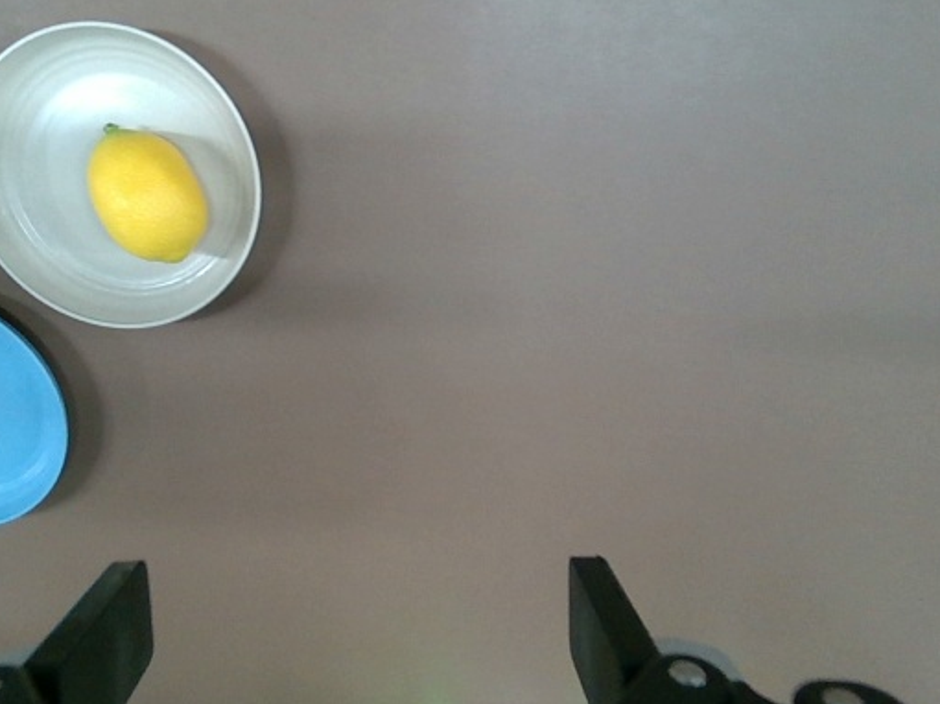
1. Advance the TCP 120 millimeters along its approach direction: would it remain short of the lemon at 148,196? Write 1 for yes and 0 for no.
1
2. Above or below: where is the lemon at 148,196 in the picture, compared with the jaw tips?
above
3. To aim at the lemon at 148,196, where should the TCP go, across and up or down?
left: 141 millimeters, up: 96 millimeters
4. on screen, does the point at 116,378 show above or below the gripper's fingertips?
above
